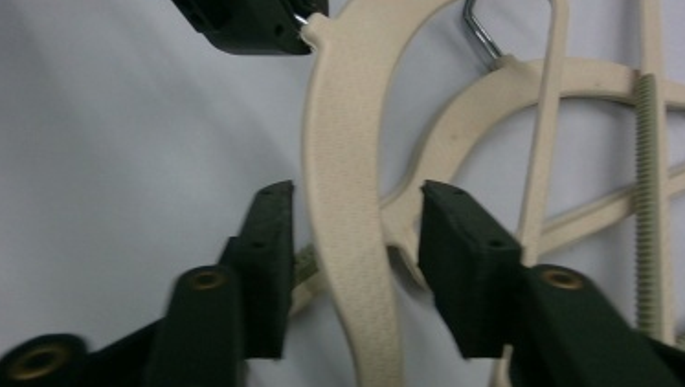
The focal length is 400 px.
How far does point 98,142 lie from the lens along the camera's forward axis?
141 millimetres

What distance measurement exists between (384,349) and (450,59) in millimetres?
134

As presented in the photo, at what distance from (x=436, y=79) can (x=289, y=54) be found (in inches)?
3.53

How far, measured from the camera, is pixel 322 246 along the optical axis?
3.33 inches

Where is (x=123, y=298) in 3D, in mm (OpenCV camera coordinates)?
(-68, 33, 121)

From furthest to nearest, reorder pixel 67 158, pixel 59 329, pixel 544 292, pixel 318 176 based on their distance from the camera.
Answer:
1. pixel 67 158
2. pixel 59 329
3. pixel 318 176
4. pixel 544 292

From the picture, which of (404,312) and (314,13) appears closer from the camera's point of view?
(314,13)

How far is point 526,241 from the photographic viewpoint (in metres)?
0.141

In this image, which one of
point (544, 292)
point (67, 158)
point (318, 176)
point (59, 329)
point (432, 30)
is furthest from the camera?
point (432, 30)

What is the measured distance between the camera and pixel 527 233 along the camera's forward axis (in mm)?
143

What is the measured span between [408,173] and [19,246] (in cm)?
13.4

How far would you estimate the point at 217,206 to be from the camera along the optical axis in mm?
137

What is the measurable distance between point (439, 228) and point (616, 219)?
10.2 centimetres

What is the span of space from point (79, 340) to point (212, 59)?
0.131 m

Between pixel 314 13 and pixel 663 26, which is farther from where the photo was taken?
pixel 663 26

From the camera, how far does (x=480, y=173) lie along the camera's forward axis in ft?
0.502

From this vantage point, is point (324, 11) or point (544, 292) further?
point (324, 11)

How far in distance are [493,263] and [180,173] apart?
11.0 cm

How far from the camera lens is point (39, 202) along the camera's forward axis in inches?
5.12

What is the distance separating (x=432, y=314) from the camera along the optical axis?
0.130 meters

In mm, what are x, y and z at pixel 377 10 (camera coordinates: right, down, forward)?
(9, -46, 100)

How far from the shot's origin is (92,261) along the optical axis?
4.90 inches

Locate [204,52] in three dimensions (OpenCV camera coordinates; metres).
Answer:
(-0.057, -0.059, 0.163)
